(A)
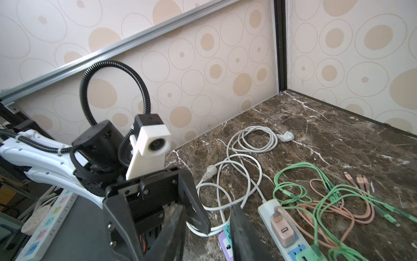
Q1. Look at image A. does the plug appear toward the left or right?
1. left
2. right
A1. 2.

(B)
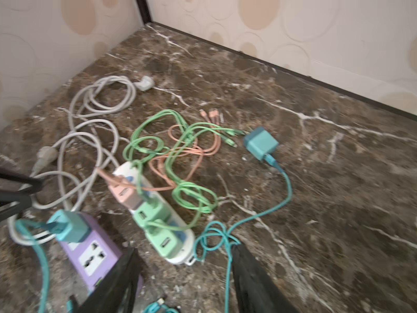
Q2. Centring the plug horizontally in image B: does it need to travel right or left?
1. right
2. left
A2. 1.

